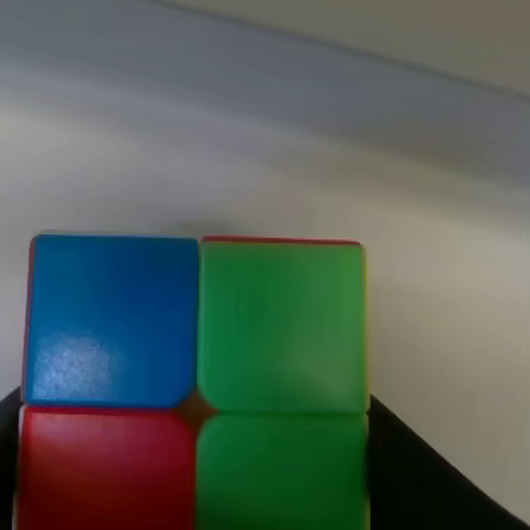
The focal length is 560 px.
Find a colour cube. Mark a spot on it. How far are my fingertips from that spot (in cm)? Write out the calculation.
Where the fingertips would meet: pixel (195, 400), depth ≈ 9.9 cm
Colour cube: pixel (175, 320), depth ≈ 7.7 cm
Forward = object depth - fingertip depth = 7.7 - 9.9 = -2.2 cm
Right of the fingertips ≈ -0.3 cm
Down from the fingertips ≈ -1.8 cm
Distance = sqrt(forward^2 + right^2 + down^2) = sqrt((-2.2)^2 + (-0.3)^2 + (-1.8)^2) = 2.9 cm
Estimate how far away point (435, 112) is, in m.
0.203
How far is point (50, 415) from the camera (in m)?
0.074
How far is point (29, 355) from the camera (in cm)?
7.8
